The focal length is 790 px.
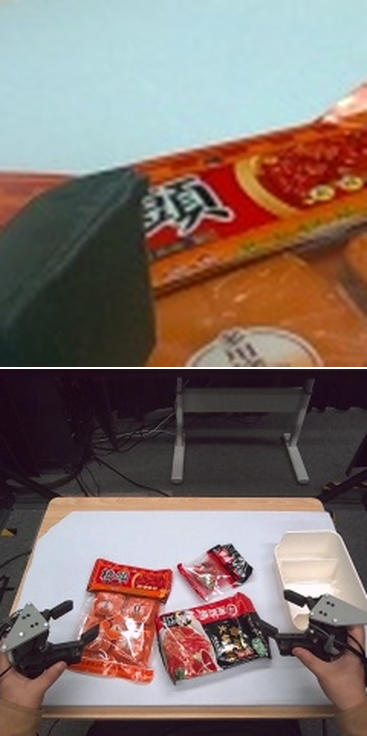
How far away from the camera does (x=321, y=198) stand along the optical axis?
10.78 inches

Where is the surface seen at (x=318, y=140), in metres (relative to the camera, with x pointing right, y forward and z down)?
(0.053, 0.314, -0.018)

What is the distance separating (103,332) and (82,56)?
318 mm

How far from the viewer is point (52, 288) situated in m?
0.084

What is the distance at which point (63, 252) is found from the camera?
8.9cm

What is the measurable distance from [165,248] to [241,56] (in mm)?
149

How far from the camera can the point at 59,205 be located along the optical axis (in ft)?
0.335

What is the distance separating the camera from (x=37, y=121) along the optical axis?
35.7 cm

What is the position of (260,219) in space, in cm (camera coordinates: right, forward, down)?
(2.6, 26.8, 1.2)

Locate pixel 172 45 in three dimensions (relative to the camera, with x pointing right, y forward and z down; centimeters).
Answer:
(-0.3, 40.2, -6.7)

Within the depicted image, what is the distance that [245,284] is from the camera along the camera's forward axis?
0.233m

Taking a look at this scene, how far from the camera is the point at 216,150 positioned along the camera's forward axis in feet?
1.034

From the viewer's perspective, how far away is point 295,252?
0.244m

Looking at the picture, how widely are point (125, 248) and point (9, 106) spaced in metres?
0.277

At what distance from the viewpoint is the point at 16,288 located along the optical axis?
8.1cm

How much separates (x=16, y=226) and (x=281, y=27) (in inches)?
12.81
